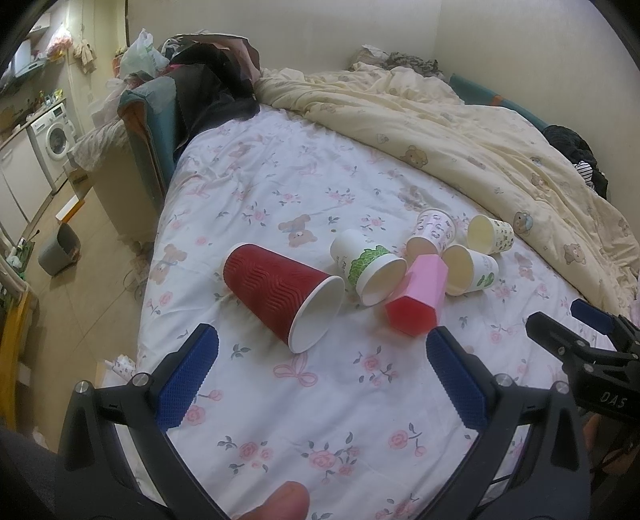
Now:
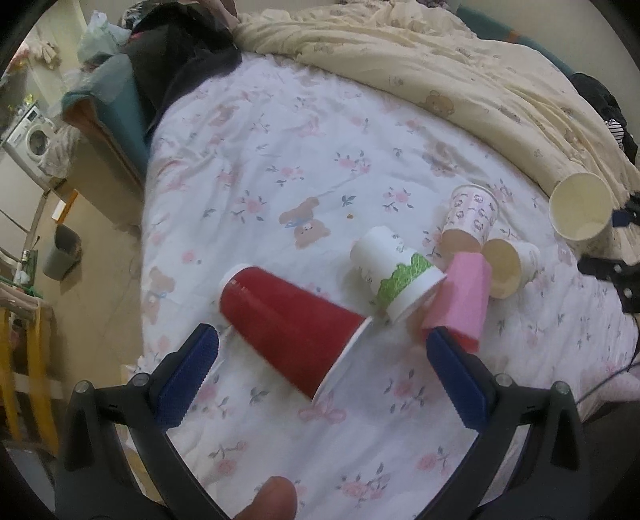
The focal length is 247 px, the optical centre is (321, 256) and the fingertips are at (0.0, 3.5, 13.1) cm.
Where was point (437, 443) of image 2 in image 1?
[407, 420]
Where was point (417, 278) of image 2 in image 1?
[379, 257]
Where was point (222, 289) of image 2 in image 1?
[226, 258]
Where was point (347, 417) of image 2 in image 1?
[318, 381]
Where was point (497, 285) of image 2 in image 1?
[455, 286]
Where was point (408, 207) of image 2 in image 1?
[381, 229]
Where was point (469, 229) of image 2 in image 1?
[426, 236]
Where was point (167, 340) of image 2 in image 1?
[169, 294]
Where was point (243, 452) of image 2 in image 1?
[216, 401]
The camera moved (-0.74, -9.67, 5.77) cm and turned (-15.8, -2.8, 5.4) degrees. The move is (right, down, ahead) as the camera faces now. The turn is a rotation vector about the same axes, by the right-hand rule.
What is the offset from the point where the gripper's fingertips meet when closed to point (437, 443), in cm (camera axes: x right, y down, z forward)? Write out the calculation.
Same point in image 1: (407, 420)
Lens distortion: too large to triangulate
Estimated depth ≈ 18.2 cm
Right of the camera ≈ 12.3 cm
Down from the camera ≈ 19.7 cm
Offset = (right, down, depth) − fingertips = (12.3, 19.7, 18.2) − (0.0, 3.5, 13.1) = (12.3, 16.2, 5.1) cm
If I closed now, would that point be between the fingertips? no
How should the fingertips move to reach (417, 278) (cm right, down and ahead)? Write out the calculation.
Same point in image 1: (379, 257)
Lens distortion: small
Without the rotation = (379, 257) rotated by (15.8, 2.8, -5.4) degrees = (391, 180)
Disparity in y = 180 − 278 = -98 px
Pixels from centre = 180 − 256 = -76 px
Depth = (focal length × move down − pixels from centre × move ahead) ÷ disparity = (247 × (-9.67) − (-76) × 5.77) ÷ (-98) = (-2388.49 − (-438.52)) ÷ (-98) = -1949.97 ÷ (-98) = 19.9 cm
Right of the camera ≈ 8.2 cm
Down from the camera ≈ 1.9 cm
Offset = (right, down, depth) − fingertips = (8.2, 1.9, 19.9) − (0.0, 3.5, 13.1) = (8.2, -1.6, 6.8) cm
If I closed now, would that point be between the fingertips? no
